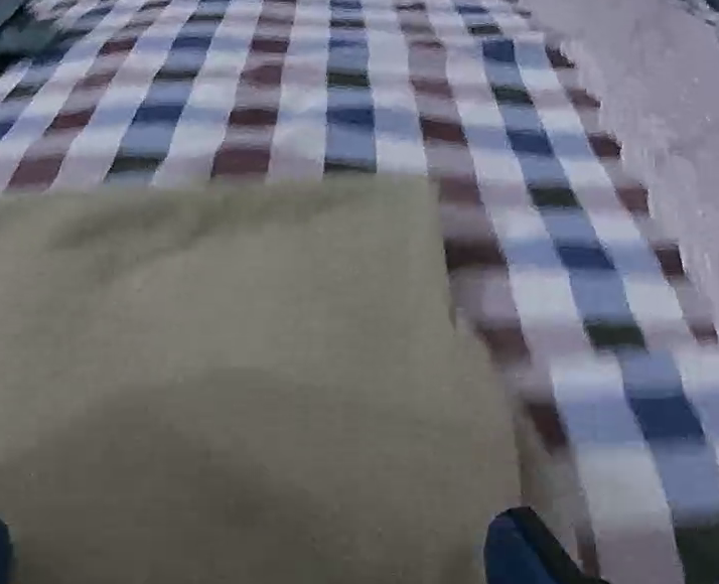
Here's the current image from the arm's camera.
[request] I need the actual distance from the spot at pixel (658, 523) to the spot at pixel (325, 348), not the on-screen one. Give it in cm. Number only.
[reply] 10.6
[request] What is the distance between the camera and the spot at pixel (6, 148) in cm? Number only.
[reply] 27.8
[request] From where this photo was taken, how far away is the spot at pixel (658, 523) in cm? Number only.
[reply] 14.8
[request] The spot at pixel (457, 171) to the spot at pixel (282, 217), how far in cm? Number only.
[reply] 11.1
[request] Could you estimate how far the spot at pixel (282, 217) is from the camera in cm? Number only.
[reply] 22.0
